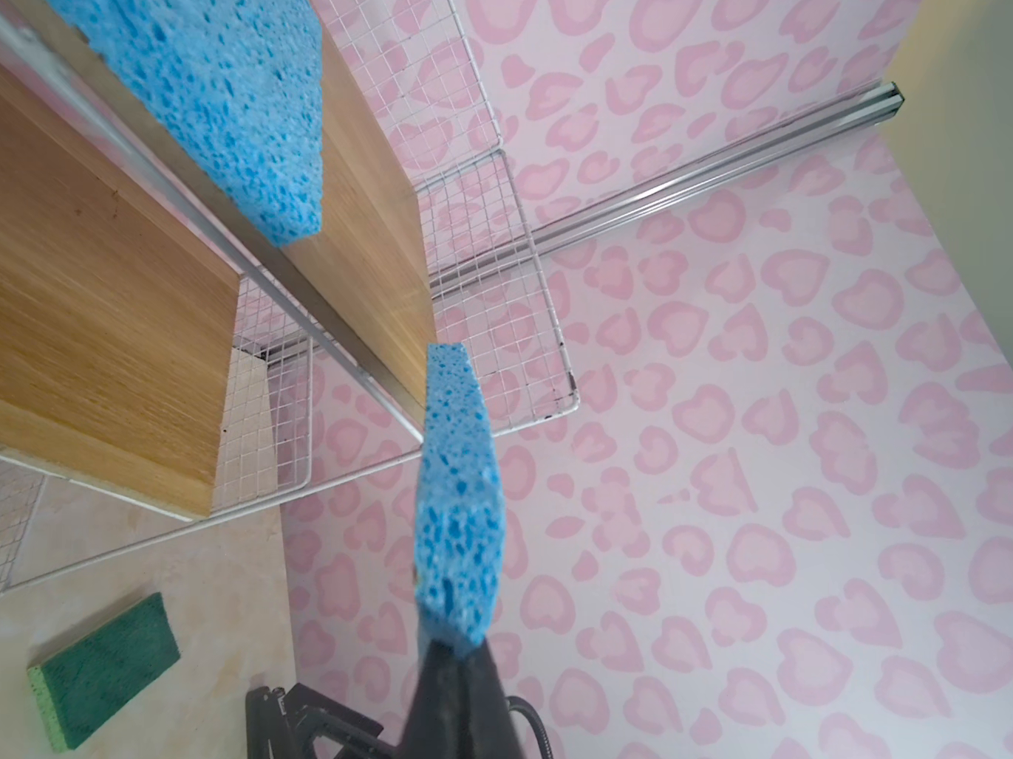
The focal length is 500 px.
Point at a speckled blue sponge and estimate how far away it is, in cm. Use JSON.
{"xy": [460, 511], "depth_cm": 8.1}
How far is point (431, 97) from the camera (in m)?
0.498
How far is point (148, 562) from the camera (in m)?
0.529
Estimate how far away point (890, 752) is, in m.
0.515
